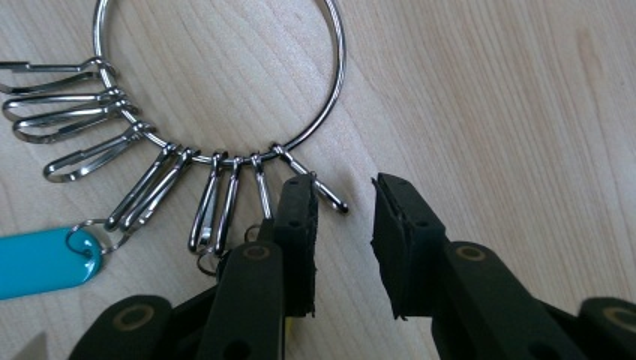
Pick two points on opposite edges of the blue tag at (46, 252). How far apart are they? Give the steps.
Physical span ≈ 2.1 cm
Edges: (43, 231), (53, 290)
Span in the image = √((53 − 43)² + (290 − 231)²) = 60 px
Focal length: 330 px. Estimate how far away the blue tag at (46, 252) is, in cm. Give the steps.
Distance from the camera = focal length × physical span ÷ span in the image = 330 × 2.1 ÷ 60 = 11.6 cm
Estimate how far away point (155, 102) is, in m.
0.120
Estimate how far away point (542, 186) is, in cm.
14.0
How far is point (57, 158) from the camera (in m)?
0.116
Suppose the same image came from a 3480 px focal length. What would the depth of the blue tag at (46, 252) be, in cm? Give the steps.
Distance from the camera = focal length × physical span ÷ span in the image = 3480 × 2.1 ÷ 60 = 121.8 cm
